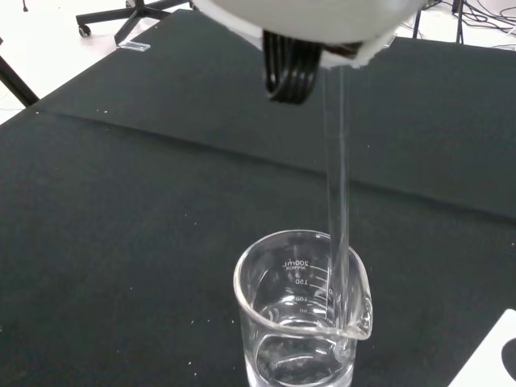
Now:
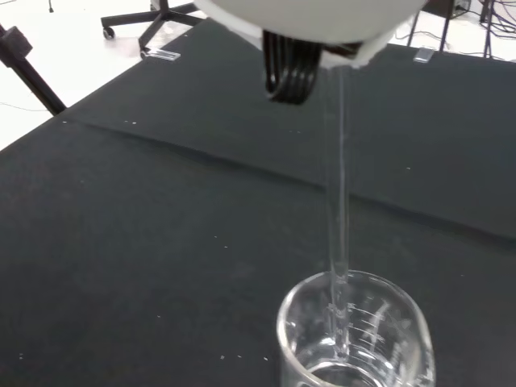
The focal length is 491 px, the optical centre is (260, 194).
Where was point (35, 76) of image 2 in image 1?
[7, 69]
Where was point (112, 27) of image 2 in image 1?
[88, 25]
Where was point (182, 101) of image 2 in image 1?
[153, 90]
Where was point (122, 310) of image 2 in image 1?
[97, 284]
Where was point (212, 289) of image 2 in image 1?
[182, 263]
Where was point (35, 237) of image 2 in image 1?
[10, 221]
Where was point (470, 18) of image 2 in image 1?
[443, 9]
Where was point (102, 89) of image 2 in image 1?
[74, 80]
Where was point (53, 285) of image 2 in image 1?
[29, 265]
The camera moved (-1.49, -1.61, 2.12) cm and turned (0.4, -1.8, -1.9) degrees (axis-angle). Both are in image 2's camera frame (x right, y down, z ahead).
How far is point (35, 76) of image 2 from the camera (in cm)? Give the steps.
Same point in image 1: (7, 69)
Lens distortion: small
Corrected for the turn = (7, 69) rotated by (-0.4, 1.8, 1.9) degrees = (31, 67)
Parallax in y = 67 − 76 = -9 px, too small to triangulate
Estimated depth ≈ 57.3 cm
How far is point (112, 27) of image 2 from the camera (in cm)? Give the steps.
Same point in image 1: (88, 25)
Lens distortion: small
Corrected for the turn = (88, 25) rotated by (-0.4, 1.8, 1.9) degrees = (111, 25)
Parallax in y = 25 − 27 = -2 px, too small to triangulate
Estimated depth ≈ 262.0 cm
